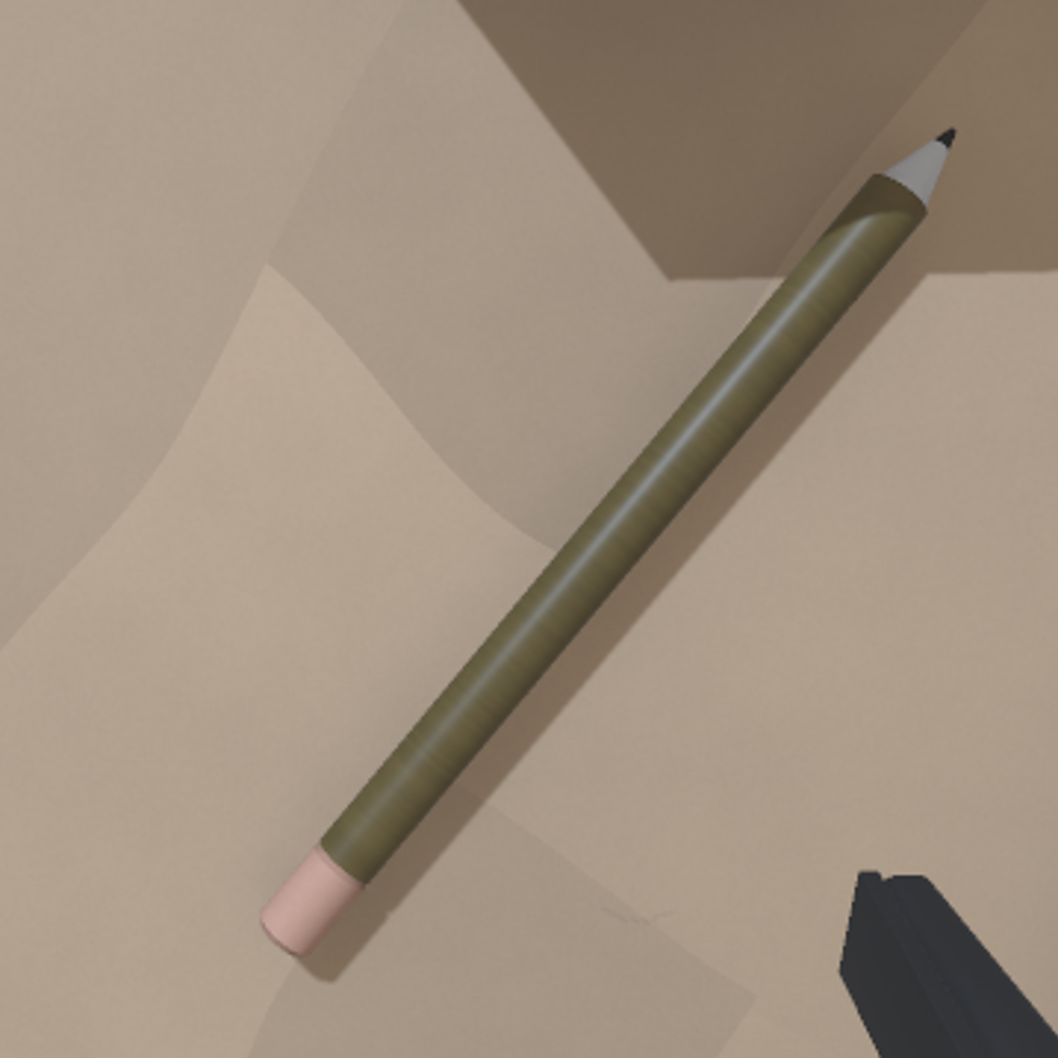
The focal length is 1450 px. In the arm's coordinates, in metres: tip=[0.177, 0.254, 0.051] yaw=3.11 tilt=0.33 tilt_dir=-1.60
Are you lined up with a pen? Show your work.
Pen: pixel (605, 549)
Where the gripper would land: (304, 766)
Error right in the picture ~ 0.036 m
Error up in the picture ~ 0.030 m
Picture right, in the arm's axes = (cos(yaw), sin(yaw)) = (cos(3.11), sin(3.11)) = (-1.000, 0.032)
Picture up, in the arm's axes = (-sin(yaw), cos(yaw)) = (-0.032, -1.000)
Move = error right * picture right + error up * picture up = 0.036 * (-1.000, 0.032) + 0.030 * (-0.032, -1.000) = (-0.037, -0.029) m
New position = tip + move = (0.177, 0.254) + (-0.037, -0.029) = (0.140, 0.225) m
Length of the move = sqrt((-0.037)**2 + (-0.029)**2) = 0.047 m
Lined up (within 0.02 m)? 0.047 >= 0.02, so no
